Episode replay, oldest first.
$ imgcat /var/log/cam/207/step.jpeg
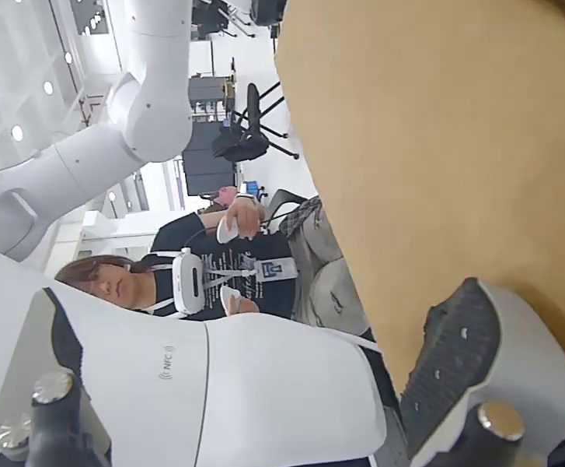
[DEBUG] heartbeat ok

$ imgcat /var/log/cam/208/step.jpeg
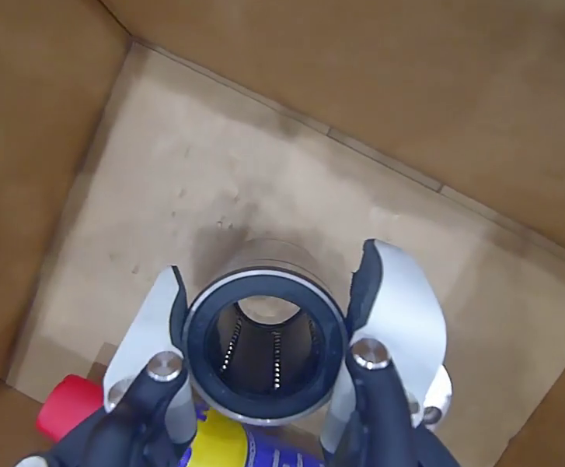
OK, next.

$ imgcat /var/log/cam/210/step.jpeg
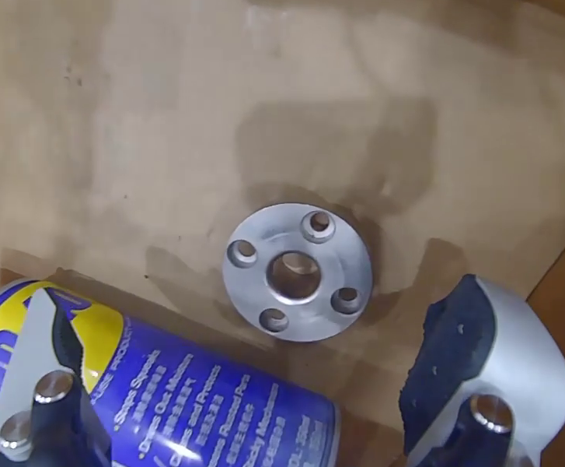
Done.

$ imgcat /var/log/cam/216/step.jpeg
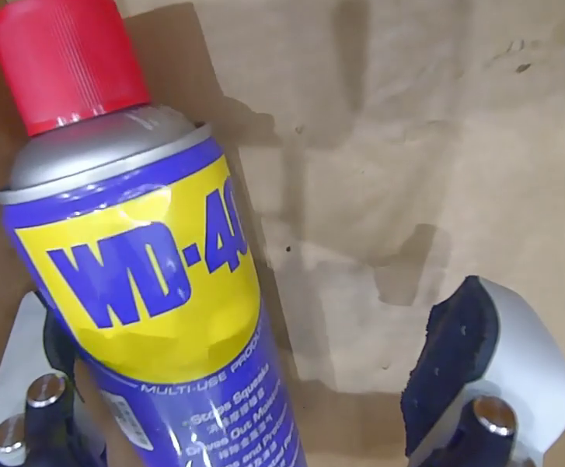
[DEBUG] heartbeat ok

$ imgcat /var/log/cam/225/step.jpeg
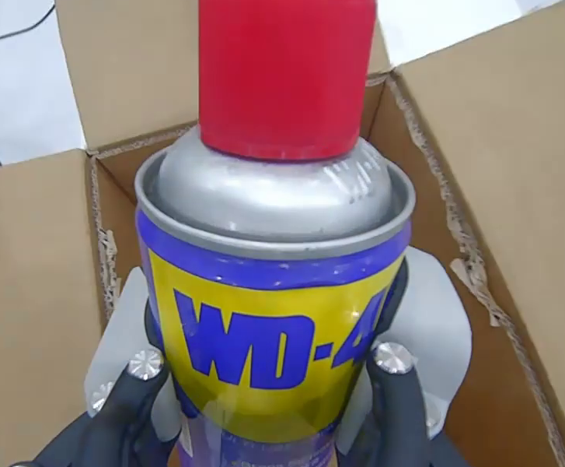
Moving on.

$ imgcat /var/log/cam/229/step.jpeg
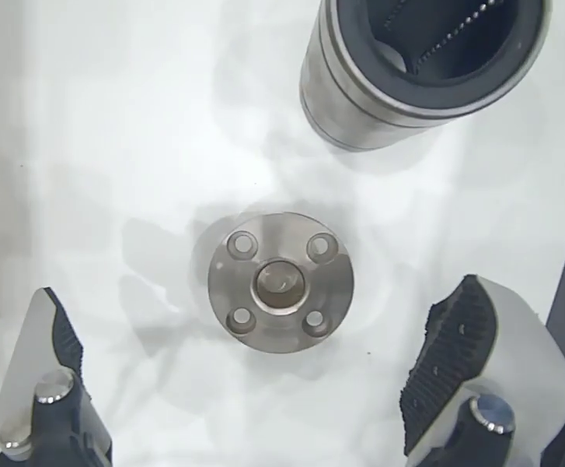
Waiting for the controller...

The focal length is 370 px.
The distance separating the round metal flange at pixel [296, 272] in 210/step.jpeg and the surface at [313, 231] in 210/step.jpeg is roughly 0.02 m.
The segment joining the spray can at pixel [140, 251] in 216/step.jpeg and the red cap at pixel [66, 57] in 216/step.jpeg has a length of 0.05 m.
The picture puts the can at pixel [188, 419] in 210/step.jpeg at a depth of 0.13 m.
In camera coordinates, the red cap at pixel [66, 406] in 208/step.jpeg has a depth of 0.16 m.
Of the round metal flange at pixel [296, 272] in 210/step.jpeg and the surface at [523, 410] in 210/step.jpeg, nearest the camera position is the surface at [523, 410] in 210/step.jpeg.
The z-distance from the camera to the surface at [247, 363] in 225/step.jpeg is 0.08 m.
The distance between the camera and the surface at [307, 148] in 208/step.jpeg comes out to 0.20 m.
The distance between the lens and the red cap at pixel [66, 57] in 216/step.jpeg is 0.09 m.
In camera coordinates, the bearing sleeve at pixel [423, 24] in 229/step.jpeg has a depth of 0.13 m.
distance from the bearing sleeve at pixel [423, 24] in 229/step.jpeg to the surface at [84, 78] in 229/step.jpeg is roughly 0.13 m
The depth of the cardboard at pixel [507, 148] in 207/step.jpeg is 0.10 m.
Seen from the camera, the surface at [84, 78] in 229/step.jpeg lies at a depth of 0.15 m.
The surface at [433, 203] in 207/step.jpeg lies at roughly 0.13 m from the camera.
